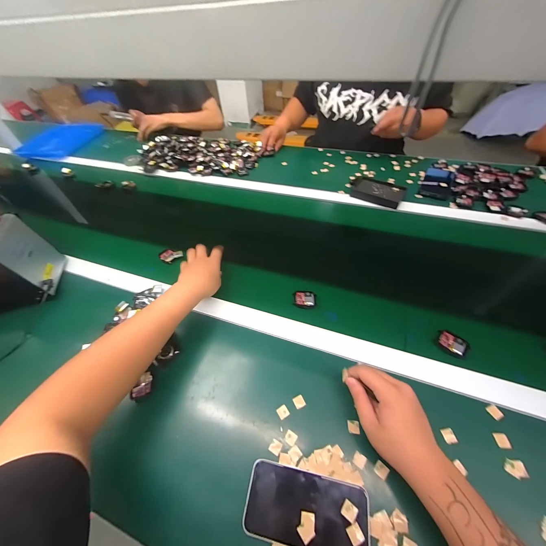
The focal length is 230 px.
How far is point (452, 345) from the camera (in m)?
0.40
